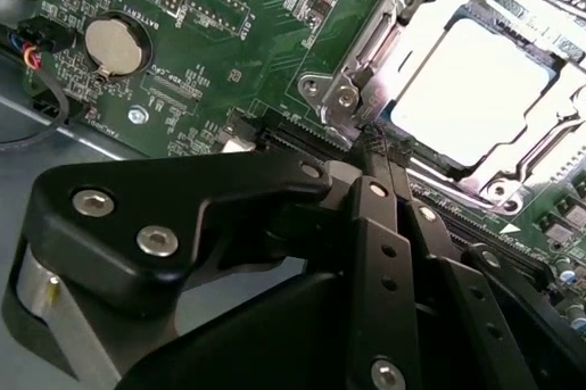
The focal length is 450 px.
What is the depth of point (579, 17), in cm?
14.3
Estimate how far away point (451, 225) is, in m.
0.190
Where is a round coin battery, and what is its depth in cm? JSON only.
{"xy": [114, 42], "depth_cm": 15.5}
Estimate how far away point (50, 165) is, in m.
0.161
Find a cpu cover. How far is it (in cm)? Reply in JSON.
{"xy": [423, 39], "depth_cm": 14.5}
